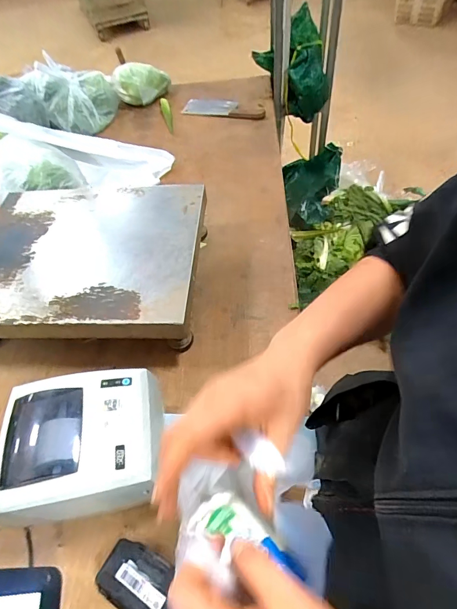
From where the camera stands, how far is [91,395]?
22.19 inches

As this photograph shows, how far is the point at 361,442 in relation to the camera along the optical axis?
390 mm

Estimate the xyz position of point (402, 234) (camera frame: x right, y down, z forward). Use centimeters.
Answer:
(18.1, -7.3, 39.9)

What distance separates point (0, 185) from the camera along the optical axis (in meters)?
0.99

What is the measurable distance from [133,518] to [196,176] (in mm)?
874

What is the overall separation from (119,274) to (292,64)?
3.055 feet

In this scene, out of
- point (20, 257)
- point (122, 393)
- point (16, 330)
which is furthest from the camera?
point (20, 257)

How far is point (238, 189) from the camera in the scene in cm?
103.3

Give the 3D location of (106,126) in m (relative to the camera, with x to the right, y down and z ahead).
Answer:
(-0.414, -0.603, 1.300)

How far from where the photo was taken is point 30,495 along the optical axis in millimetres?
488

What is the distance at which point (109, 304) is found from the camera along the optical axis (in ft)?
2.30

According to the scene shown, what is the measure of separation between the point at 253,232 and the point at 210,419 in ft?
2.31

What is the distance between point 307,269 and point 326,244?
4.99 inches

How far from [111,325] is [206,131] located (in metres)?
0.78

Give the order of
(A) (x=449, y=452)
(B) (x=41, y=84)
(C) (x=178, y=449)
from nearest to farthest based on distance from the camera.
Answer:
(A) (x=449, y=452)
(C) (x=178, y=449)
(B) (x=41, y=84)

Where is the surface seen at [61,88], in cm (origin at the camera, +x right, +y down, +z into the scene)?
(-52.9, -68.5, 121.5)

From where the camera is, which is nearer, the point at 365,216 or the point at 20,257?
the point at 20,257

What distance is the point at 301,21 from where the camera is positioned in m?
1.22

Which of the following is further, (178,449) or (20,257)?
(20,257)

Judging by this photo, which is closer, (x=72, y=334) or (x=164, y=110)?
(x=72, y=334)

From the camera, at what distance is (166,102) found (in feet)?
4.33

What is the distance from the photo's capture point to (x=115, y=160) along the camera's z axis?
111.5 cm

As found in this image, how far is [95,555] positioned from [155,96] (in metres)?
1.33
